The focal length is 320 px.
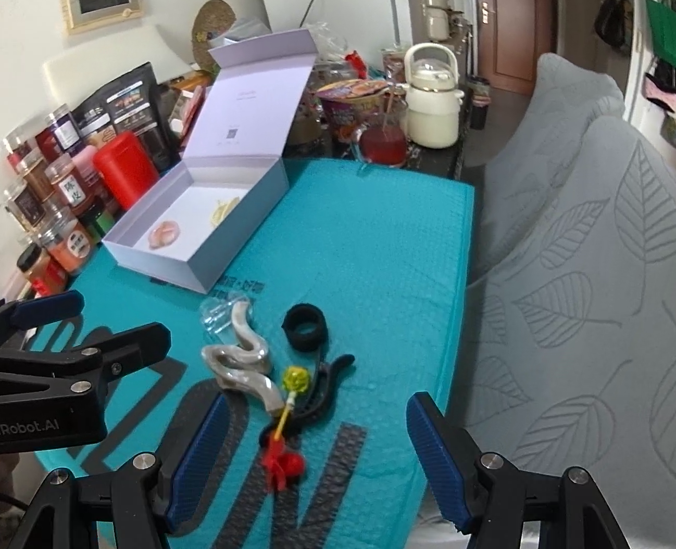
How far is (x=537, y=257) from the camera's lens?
372 mm

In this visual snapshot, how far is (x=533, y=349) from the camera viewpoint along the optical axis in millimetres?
316

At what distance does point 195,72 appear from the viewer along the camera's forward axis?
67.2 cm

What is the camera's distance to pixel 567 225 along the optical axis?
323mm

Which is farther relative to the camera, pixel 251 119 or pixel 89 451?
pixel 251 119

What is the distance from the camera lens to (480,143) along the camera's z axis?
6.606ft

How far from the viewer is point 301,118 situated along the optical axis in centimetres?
59.4

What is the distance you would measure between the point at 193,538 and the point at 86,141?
28.76 inches

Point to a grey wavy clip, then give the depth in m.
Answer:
(242, 364), 0.269 m

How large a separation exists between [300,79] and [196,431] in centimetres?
53.7

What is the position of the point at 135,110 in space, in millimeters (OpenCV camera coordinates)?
(-407, -357, 506)

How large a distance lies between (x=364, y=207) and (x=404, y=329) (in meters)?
0.194

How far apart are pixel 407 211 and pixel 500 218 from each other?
366 millimetres

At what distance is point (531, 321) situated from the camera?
1.120ft

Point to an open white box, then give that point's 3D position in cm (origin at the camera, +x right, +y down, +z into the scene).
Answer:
(159, 263), at (-22.8, -2.0, 36.6)

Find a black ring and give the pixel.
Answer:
[304, 328]

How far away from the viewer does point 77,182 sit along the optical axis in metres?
0.434

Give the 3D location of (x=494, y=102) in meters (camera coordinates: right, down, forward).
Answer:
(1.570, -1.754, 2.610)

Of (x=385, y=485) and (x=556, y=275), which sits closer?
(x=385, y=485)

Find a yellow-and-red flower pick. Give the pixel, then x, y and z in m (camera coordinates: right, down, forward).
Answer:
(279, 463), at (-0.044, 0.145, 0.213)

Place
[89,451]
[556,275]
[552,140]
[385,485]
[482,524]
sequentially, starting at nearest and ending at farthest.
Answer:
[482,524] < [385,485] < [89,451] < [556,275] < [552,140]
